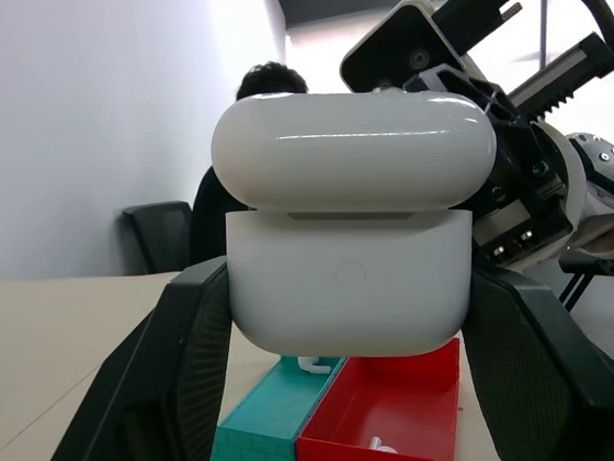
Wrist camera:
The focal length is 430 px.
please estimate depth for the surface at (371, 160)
7.4 centimeters
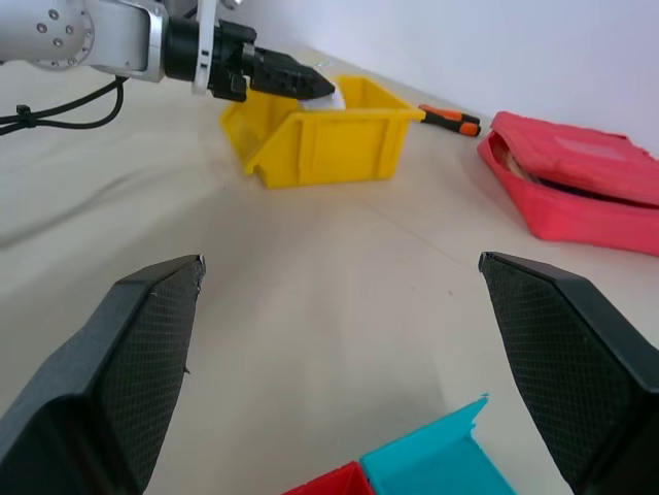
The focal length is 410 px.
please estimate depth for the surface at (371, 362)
25.4 centimeters
